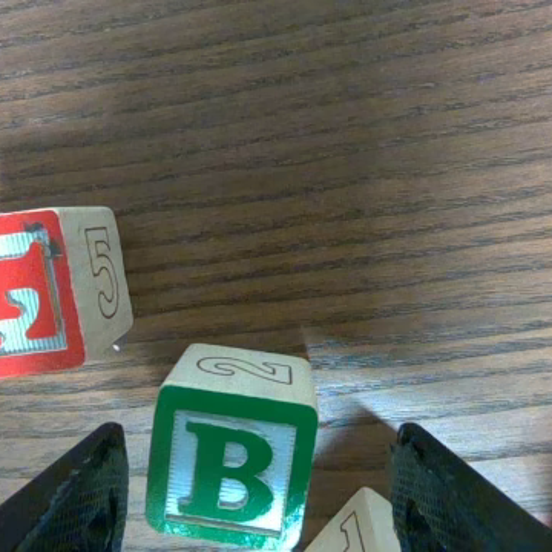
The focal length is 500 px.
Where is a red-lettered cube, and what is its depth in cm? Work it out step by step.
Pixel: (5, 292)
Endpoints: (8, 214), (36, 373)
Apparent size = sqrt((36 - 8)^2 + (373 - 214)^2) = 161 px
Actual size ≈ 2.9 cm
Depth = focal length * actual size / apparent size = 500 * 2.9 / 161 = 9.0 cm
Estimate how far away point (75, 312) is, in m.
0.090
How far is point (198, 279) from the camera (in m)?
0.118
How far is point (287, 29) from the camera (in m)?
0.111
